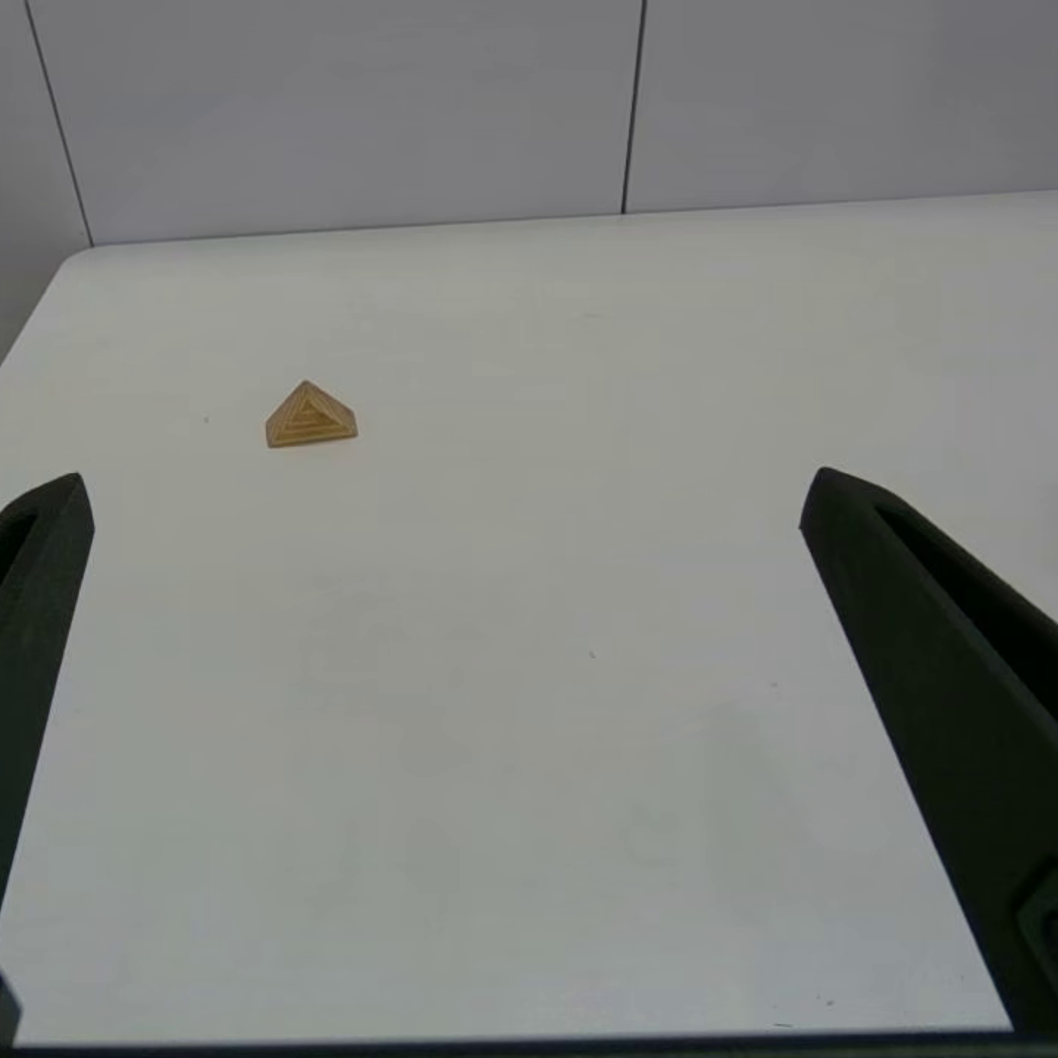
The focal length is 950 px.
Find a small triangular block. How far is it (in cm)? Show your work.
Position in the image: (309, 420)
Endpoints: (269, 417), (346, 406)
Span in pixels = √((346 − 269)² + (417 − 406)²) = 78 px
Actual span ≈ 4.2 cm
Distance = focal length × actual span / span in pixels = 950 × 4.2 / 78 = 51.2 cm
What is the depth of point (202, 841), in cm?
32.7
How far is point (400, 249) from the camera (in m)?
0.680
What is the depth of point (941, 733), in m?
0.094
